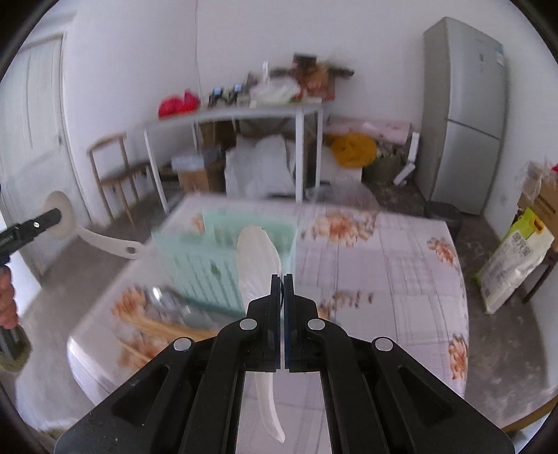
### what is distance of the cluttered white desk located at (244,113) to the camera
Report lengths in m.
I'd say 0.901 metres.

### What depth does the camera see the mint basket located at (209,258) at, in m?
Maybe 0.238 metres.

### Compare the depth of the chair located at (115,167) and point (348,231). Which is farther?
The chair located at (115,167) is deeper.

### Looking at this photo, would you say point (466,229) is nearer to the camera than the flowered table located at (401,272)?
No.

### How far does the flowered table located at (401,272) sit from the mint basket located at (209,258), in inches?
My estimate is 13.5 inches.

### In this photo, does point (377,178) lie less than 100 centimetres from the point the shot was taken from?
No.

